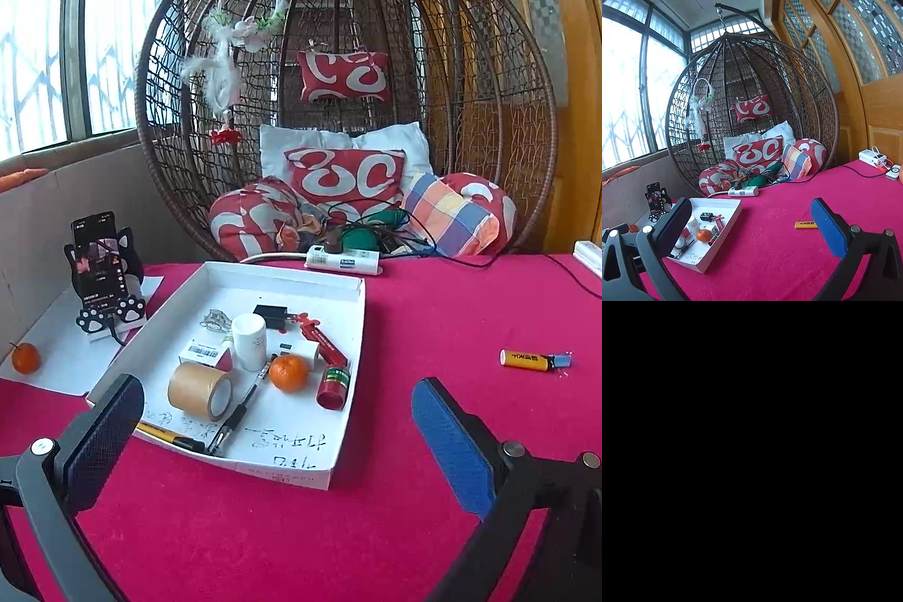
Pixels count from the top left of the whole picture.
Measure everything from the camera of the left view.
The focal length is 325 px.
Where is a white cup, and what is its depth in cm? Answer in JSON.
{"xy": [248, 334], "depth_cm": 32.9}
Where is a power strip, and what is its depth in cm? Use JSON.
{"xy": [341, 258], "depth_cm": 53.2}
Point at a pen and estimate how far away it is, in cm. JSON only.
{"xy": [242, 410], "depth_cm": 30.5}
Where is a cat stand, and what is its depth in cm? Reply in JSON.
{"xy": [131, 254], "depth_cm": 47.8}
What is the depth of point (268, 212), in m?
0.645
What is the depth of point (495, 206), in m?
0.533
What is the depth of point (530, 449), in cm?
21.8
